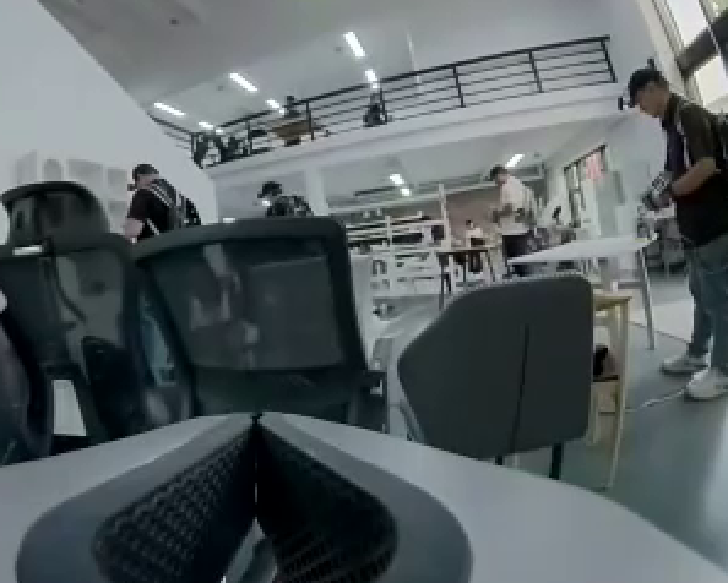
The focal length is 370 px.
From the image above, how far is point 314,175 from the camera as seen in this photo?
17.457ft

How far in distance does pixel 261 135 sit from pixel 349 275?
5649mm

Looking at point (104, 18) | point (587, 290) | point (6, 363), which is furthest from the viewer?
point (104, 18)

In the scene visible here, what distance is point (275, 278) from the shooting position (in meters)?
0.681

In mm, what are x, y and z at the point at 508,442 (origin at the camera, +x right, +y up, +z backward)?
(319, -326, -804)

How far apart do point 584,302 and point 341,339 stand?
481 mm

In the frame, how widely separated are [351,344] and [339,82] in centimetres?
631.5

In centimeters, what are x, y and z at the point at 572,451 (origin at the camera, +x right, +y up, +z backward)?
(84.1, -64.3, -143.0)

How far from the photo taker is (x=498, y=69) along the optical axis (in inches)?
196.51

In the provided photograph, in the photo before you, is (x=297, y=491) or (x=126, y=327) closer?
(x=297, y=491)

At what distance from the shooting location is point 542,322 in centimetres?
71.0

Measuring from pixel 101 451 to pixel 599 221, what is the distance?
6803mm

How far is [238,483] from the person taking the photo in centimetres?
9.8

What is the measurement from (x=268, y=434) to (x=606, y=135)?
6.738m

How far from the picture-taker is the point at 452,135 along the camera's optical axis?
16.656ft

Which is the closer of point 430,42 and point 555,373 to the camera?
point 555,373

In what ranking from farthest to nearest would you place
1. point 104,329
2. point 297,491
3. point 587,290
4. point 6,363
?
1. point 6,363
2. point 104,329
3. point 587,290
4. point 297,491

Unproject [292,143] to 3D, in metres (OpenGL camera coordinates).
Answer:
(-1.042, 2.293, -5.354)

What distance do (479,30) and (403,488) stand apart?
21.466ft

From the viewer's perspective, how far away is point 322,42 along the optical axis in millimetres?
5049

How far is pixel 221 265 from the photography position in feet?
2.191

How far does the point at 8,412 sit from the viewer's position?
2.953 feet

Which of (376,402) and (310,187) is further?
(310,187)
